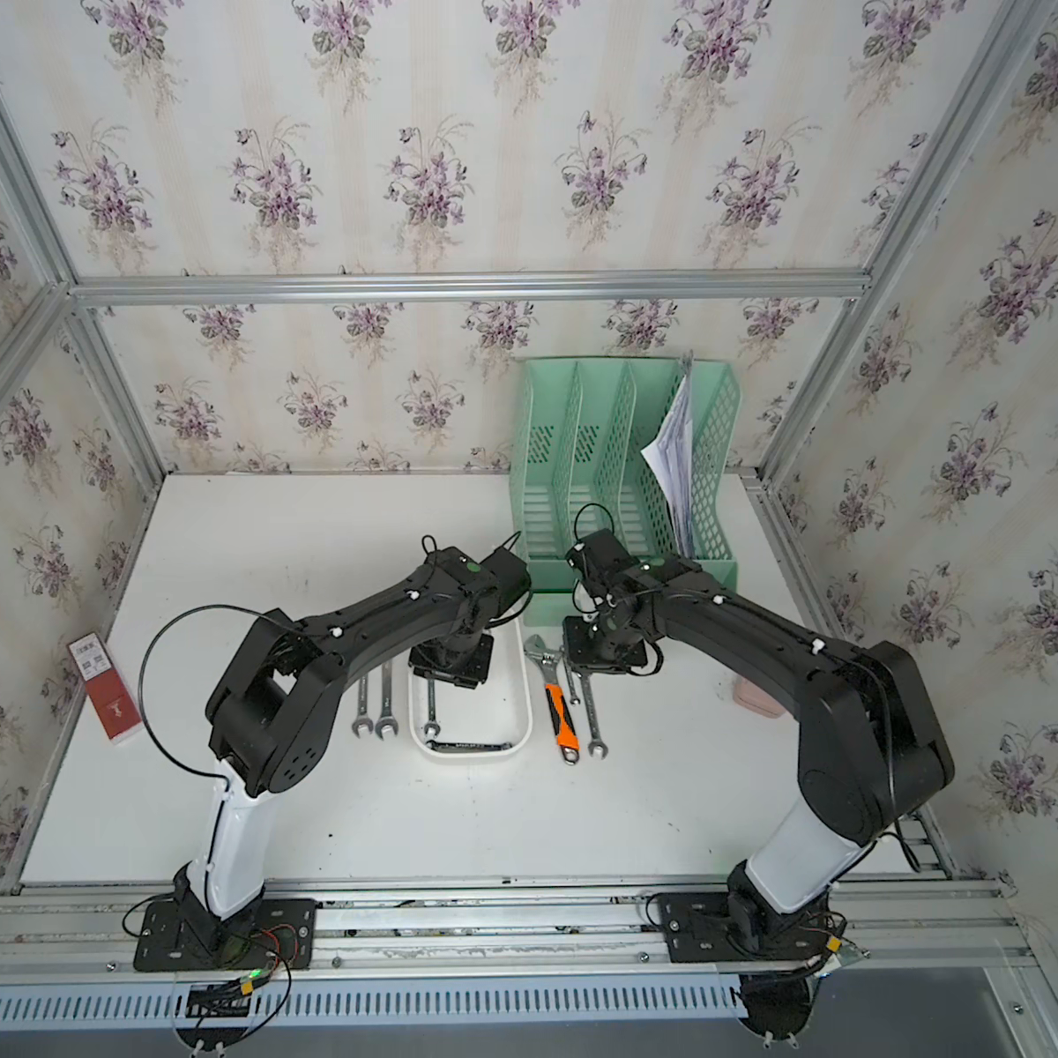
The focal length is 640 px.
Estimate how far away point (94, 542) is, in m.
1.073
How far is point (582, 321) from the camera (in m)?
1.045
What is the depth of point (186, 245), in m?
0.936
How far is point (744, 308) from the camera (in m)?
1.031
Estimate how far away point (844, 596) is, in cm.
107.9
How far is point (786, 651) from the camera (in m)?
0.519
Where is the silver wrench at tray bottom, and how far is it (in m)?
(439, 746), 0.892 m
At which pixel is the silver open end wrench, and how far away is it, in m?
(597, 744), 0.893 m
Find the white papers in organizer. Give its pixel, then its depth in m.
(670, 450), 0.883 m
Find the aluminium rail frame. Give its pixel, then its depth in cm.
(383, 949), 74.1 cm
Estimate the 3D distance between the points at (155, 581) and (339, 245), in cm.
61.2
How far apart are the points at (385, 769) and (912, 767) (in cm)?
62.4
